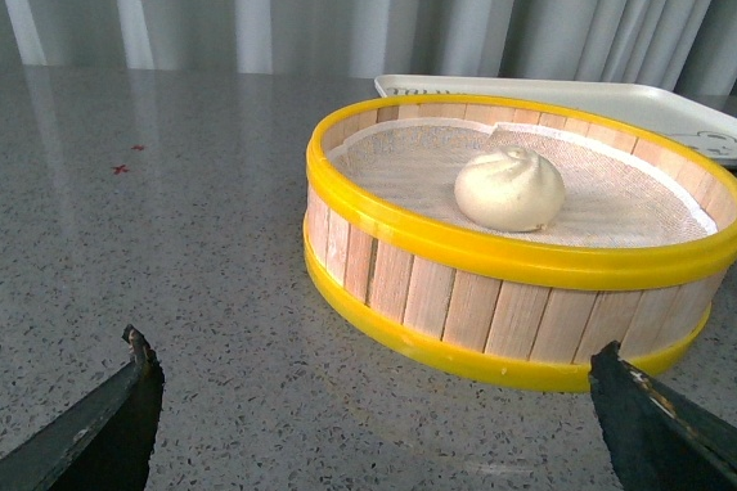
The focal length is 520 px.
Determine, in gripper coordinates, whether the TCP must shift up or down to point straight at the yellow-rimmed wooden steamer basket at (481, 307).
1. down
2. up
1. down
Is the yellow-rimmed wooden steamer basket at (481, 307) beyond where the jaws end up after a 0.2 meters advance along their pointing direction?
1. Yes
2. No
2. No
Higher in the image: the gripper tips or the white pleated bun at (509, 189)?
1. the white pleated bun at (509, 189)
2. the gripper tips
1. the white pleated bun at (509, 189)
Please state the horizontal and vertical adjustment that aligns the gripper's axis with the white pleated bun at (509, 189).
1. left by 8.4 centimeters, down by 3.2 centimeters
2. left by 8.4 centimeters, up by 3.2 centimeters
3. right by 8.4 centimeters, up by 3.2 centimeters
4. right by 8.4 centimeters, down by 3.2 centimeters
4. right by 8.4 centimeters, down by 3.2 centimeters
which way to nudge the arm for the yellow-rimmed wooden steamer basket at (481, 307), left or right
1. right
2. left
1. right
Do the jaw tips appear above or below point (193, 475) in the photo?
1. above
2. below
1. above
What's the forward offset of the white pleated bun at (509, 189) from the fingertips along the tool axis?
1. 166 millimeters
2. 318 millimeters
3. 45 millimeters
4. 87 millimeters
1. 166 millimeters
